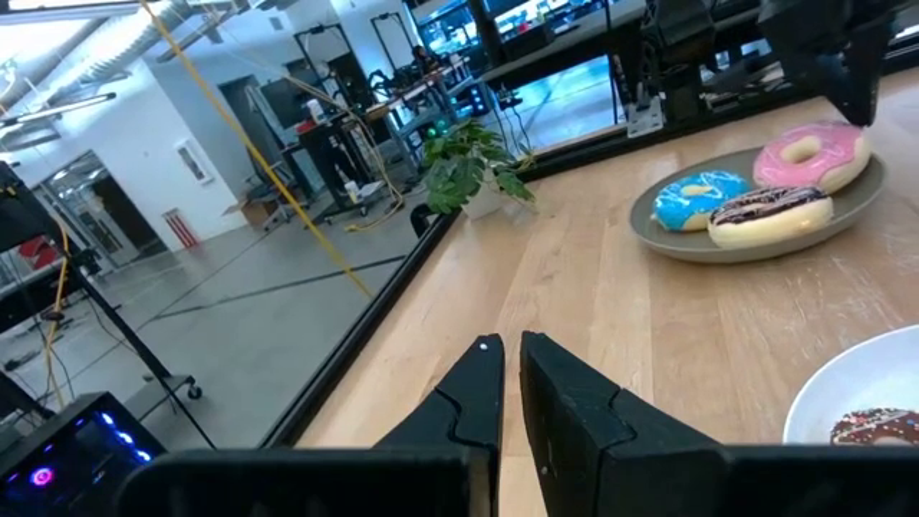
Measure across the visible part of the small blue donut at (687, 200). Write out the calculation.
Actual span ~ 8.2 cm
Edges: (662, 226), (726, 171)
Span in pixels = sqrt((726 - 662)**2 + (226 - 171)**2) = 84 px
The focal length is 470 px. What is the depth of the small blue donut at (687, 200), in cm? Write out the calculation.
Depth = focal length * actual span / span in pixels = 470 * 8.2 / 84 = 45.9 cm
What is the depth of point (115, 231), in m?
4.95
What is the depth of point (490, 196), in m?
0.69
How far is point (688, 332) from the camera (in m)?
0.33
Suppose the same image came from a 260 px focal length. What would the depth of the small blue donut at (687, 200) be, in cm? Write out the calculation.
Depth = focal length * actual span / span in pixels = 260 * 8.2 / 84 = 25.4 cm
